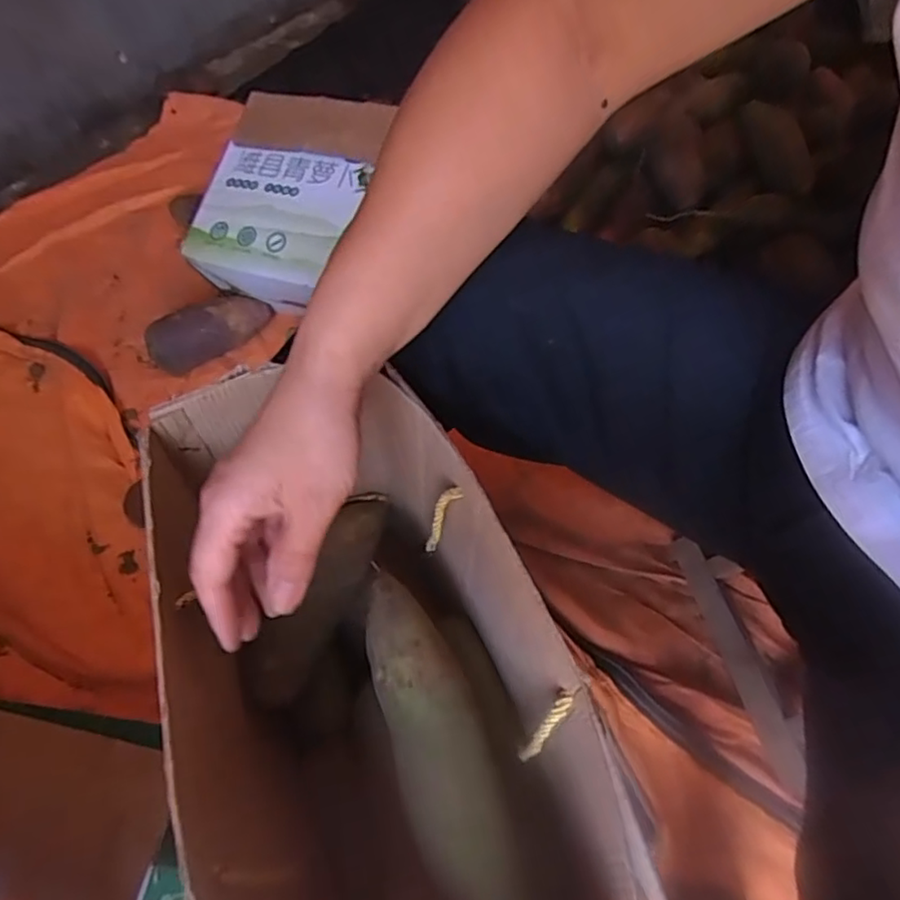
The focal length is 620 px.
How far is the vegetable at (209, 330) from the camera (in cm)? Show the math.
Edges: (150, 358), (265, 303)
Real size ≈ 18.1 cm
Size in pixels = √((265 - 150)² + (358 - 303)²) = 127 px
Depth = focal length · real size / size in pixels = 620 · 18.1 / 127 = 88.4 cm
